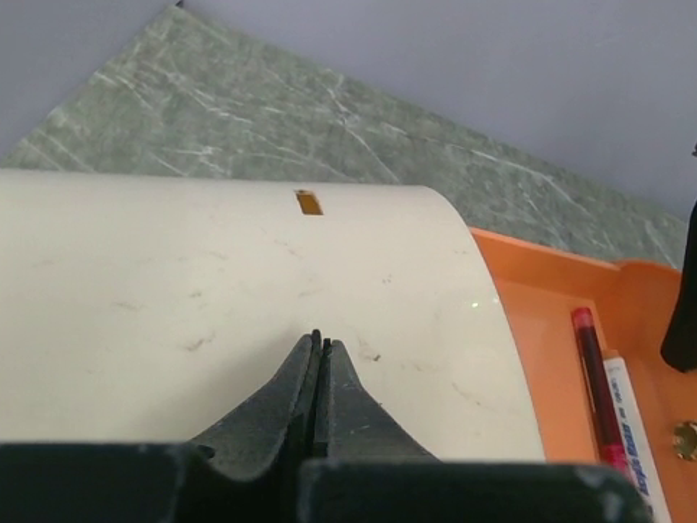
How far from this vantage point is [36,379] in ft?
0.446

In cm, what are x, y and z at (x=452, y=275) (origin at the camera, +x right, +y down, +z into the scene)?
(3.2, 0.4, 17.5)

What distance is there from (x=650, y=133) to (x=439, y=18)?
28.0 centimetres

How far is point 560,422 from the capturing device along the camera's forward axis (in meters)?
0.252

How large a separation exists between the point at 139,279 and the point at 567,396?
0.659 feet

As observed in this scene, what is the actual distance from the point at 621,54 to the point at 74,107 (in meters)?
0.561

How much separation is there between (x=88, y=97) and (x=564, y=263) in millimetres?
472

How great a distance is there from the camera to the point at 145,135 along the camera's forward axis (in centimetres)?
53.6

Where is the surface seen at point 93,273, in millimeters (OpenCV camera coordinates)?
(-71, 3, 157)

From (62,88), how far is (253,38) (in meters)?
0.237

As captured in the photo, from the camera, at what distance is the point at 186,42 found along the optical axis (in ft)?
2.091

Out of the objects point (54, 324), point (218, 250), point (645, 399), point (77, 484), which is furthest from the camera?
point (645, 399)

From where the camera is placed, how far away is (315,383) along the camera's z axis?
0.111 metres

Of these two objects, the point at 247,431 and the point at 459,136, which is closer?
the point at 247,431

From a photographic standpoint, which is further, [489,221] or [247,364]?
[489,221]

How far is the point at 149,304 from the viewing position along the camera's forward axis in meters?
0.153

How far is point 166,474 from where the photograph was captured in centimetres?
3.3

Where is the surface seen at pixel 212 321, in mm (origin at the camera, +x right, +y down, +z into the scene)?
(-37, 16, 153)

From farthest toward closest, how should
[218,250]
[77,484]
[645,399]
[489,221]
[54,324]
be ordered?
[489,221]
[645,399]
[218,250]
[54,324]
[77,484]

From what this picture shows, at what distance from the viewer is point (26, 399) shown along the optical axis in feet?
0.436

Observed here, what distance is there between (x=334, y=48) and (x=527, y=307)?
19.90 inches

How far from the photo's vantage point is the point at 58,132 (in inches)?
20.05
